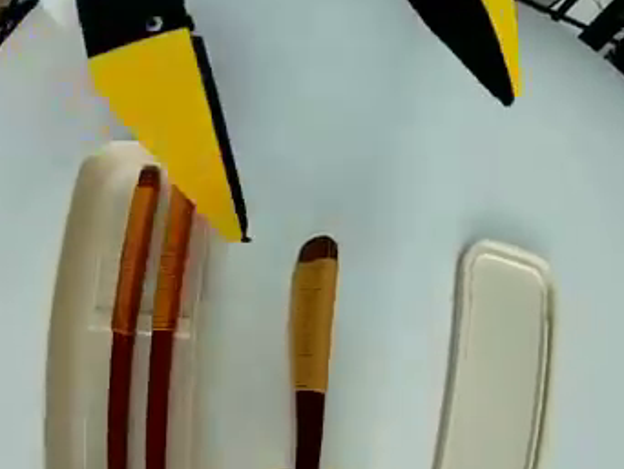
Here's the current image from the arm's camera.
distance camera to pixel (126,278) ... 12.5 centimeters
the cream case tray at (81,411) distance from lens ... 10.9 centimeters
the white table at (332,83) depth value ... 18.2 centimeters
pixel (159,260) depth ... 13.0 centimeters
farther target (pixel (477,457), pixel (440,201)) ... pixel (440,201)
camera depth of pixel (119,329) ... 11.8 centimeters
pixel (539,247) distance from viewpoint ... 17.2 centimeters
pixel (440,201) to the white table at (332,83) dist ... 7.7 centimeters
